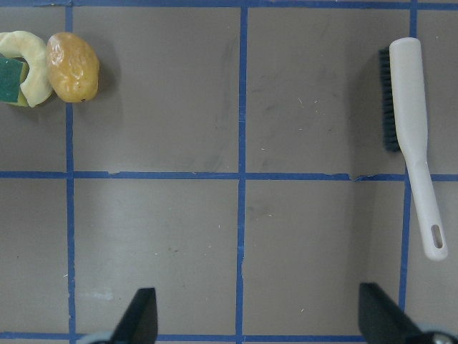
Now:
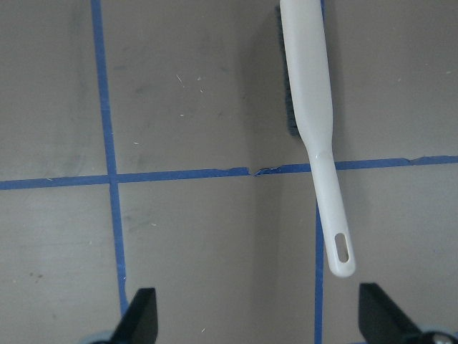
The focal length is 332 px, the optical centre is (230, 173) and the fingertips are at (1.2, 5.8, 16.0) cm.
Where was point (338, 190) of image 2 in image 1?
[433, 192]
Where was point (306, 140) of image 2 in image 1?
[405, 151]
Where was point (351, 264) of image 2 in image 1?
[445, 250]
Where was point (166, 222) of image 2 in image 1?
[280, 214]
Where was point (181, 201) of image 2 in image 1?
[293, 197]
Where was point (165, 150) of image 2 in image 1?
[284, 156]
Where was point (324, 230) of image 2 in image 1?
[420, 222]
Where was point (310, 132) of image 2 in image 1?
[410, 145]
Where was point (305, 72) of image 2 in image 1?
[408, 98]
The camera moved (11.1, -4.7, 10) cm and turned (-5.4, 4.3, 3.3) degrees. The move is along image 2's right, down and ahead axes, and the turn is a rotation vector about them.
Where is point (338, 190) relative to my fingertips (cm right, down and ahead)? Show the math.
Same point in image 1: (433, 192)
Lens distortion: small
Corrected for the turn = (433, 192) rotated by (5.4, -4.3, -3.3) degrees = (400, 150)
Shift in x = 400 - 338 = 62 px
Pixels from centre = 400 - 230 = 170 px
Depth = (focal length · move right - pixels from centre · move ahead) / shift = (332 · 11.1 - 170 · 10) / 62 = (3685.2 - 1700) / 62 = 1985.2 / 62 = 32.0 cm
Right of the camera = (x - centre x) · depth / focal length = (338 - 230) · 32.0 / 332 = 10.4 cm
Down from the camera = (y - centre y) · depth / focal length = (190 - 173) · 32.0 / 332 = 1.6 cm
Offset = (right, down, depth) - fingertips = (10.4, 1.6, 32.0) - (1.2, 5.8, 16.0) = (9.2, -4.2, 16.0) cm
If I closed now, would that point be between the fingertips? no
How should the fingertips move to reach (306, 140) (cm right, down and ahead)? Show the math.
Same point in image 1: (405, 151)
Lens distortion: small
Corrected for the turn = (405, 151) rotated by (5.4, -4.3, -3.3) degrees = (374, 111)
Shift in x = 374 - 306 = 68 px
Pixels from centre = 374 - 230 = 144 px
Depth = (focal length · move right - pixels from centre · move ahead) / shift = (332 · 11.1 - 144 · 10) / 68 = (3685.2 - 1440) / 68 = 2245.2 / 68 = 33.0 cm
Right of the camera = (x - centre x) · depth / focal length = (306 - 230) · 33.0 / 332 = 7.6 cm
Down from the camera = (y - centre y) · depth / focal length = (140 - 173) · 33.0 / 332 = -3.3 cm
Offset = (right, down, depth) - fingertips = (7.6, -3.3, 33.0) - (1.2, 5.8, 16.0) = (6.4, -9.1, 17.0) cm
If I closed now, would that point be between the fingertips? no
